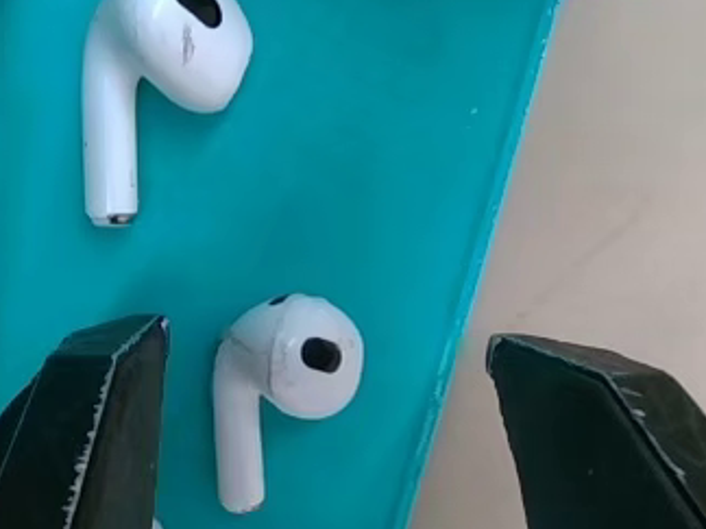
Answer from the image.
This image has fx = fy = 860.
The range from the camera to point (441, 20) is 11.4 cm.
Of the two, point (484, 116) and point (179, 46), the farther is point (484, 116).
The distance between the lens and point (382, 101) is 11.4 cm.
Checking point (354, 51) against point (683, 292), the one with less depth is point (354, 51).
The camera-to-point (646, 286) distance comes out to 13.0 cm.
